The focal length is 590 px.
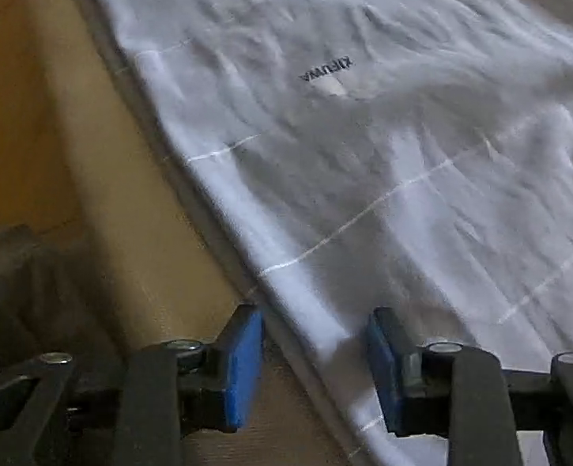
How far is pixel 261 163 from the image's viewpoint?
18.2 cm

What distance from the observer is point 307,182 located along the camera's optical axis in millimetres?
180

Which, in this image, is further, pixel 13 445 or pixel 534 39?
pixel 534 39

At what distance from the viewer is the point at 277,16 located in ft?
0.668

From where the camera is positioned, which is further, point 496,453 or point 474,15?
point 474,15

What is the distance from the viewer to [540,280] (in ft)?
0.555

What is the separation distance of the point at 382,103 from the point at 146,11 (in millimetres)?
95

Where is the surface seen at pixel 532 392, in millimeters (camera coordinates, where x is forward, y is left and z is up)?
(87, -39, -26)

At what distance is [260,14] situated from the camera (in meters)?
0.204

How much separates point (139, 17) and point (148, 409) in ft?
0.557

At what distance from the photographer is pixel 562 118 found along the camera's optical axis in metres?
0.190

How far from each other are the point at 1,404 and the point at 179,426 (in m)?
0.030

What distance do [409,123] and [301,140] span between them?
0.036 metres

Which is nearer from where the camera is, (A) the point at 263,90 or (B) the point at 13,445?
(B) the point at 13,445

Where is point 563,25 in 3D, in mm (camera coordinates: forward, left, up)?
(205, -110, 81)

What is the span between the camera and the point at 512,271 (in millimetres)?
170

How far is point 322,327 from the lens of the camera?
0.533 ft

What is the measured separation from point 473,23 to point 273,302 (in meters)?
0.128

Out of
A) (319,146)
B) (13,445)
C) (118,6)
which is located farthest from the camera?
(118,6)

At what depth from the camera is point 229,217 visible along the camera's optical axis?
17.5cm

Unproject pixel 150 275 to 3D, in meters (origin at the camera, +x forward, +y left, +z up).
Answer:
(0.178, 0.042, -0.013)

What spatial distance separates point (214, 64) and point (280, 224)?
0.064 m

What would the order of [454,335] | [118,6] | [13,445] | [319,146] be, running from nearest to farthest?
[13,445], [454,335], [319,146], [118,6]
